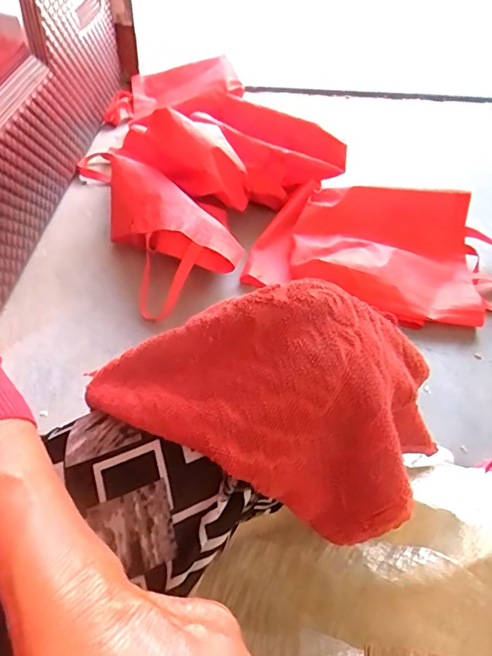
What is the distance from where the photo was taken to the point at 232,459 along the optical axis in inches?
11.59

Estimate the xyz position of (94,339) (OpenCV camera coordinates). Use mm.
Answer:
(-273, 22, 885)

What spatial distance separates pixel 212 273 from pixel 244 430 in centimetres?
68.0

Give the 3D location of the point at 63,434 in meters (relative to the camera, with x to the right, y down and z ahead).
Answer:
(-0.133, 0.077, 0.358)

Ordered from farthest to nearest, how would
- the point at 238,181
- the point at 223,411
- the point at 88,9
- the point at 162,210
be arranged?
the point at 88,9 > the point at 238,181 > the point at 162,210 > the point at 223,411

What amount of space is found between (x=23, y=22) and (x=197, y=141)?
399 mm

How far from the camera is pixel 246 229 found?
1183 millimetres

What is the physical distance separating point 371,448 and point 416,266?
83.9cm

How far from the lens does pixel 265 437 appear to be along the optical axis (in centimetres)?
30.0

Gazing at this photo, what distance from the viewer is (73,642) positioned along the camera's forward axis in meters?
0.19

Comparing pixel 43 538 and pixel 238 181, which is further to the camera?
pixel 238 181

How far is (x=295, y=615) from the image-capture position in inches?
15.45

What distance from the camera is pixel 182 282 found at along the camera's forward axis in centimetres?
98.2

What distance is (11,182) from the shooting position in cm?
91.6

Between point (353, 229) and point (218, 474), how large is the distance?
922mm

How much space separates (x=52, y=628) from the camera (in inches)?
7.69

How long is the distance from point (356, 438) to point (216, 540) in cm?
11.2

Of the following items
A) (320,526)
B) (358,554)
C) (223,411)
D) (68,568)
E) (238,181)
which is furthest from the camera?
(238,181)

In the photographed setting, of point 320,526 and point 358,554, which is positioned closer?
point 320,526

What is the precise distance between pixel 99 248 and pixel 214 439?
0.91 meters

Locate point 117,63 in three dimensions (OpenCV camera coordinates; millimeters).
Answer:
(-419, -860, 1597)

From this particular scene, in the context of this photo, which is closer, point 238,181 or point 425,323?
point 425,323

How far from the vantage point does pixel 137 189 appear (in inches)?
40.74
